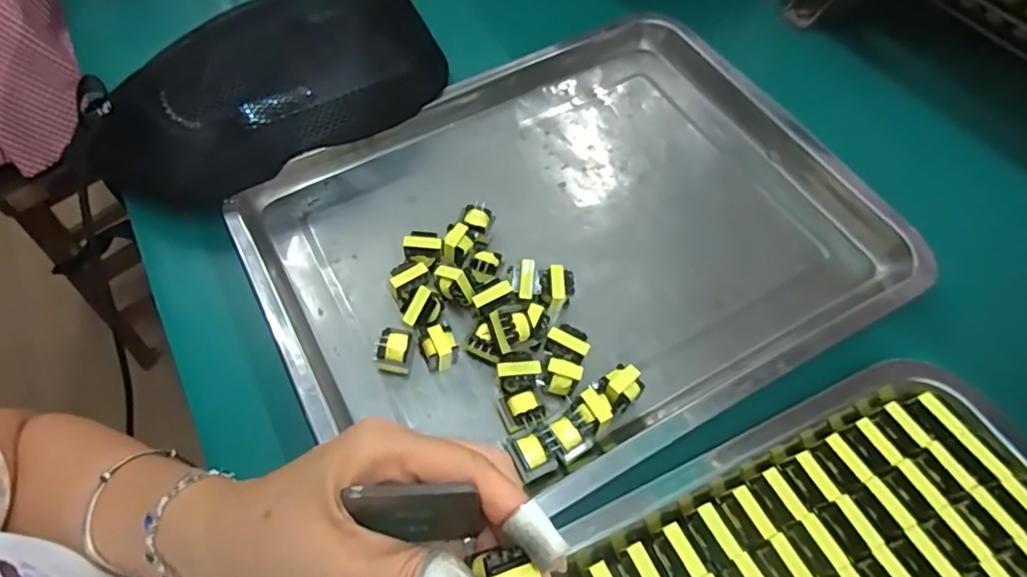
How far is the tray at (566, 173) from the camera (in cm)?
38.0
